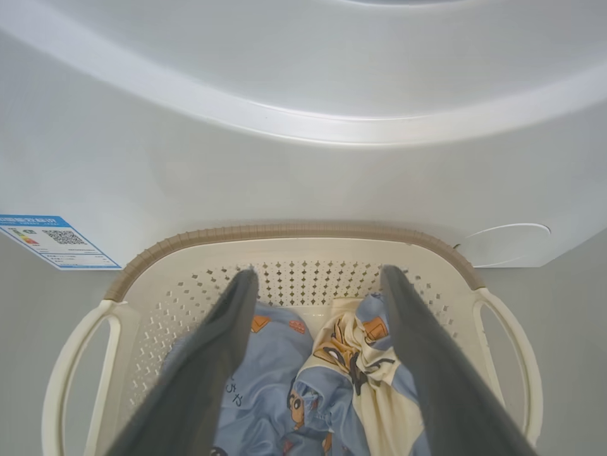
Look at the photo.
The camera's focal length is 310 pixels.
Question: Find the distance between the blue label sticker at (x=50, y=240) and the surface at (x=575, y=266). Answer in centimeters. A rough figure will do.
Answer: Straight line: 61 cm.

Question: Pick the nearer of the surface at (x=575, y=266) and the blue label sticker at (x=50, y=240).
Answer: The closer one is the blue label sticker at (x=50, y=240).

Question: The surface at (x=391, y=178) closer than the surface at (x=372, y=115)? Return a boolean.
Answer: false

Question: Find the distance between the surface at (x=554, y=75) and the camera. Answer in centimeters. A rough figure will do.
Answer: The camera is 16 cm from the surface at (x=554, y=75).

